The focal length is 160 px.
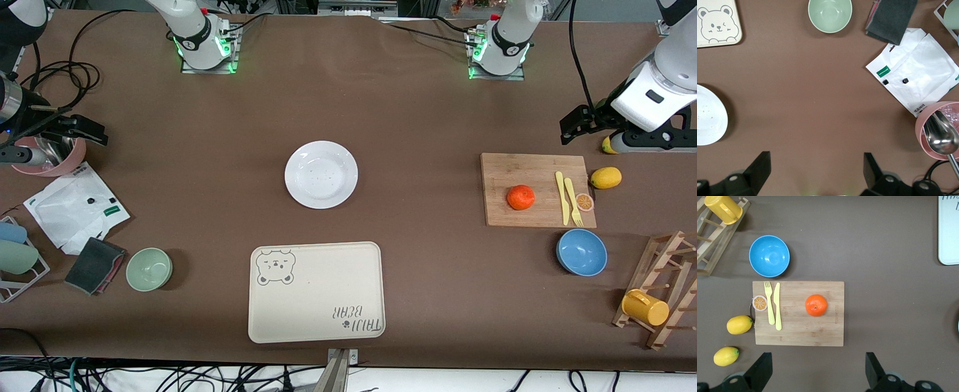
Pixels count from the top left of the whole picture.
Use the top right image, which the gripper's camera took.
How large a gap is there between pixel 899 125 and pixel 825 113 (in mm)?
272

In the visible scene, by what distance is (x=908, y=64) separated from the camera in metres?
0.50

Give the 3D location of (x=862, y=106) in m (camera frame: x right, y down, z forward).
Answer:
(0.117, 0.027, 0.554)

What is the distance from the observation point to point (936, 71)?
50.7 cm

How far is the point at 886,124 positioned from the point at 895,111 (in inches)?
2.22

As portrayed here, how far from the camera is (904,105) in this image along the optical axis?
0.55m

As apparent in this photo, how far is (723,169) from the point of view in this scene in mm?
622

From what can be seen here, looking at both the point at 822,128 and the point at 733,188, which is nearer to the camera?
the point at 733,188

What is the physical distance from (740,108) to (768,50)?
0.747 ft

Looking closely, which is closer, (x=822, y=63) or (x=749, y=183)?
(x=749, y=183)

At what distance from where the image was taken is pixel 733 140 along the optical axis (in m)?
0.59

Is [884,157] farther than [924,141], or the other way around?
[884,157]

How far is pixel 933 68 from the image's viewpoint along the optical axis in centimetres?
50.5

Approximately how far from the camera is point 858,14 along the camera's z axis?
1.563 feet

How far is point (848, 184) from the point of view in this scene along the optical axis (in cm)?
64.2

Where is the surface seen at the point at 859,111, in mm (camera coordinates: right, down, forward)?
(109, 46, 559)

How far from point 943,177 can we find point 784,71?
2.420ft
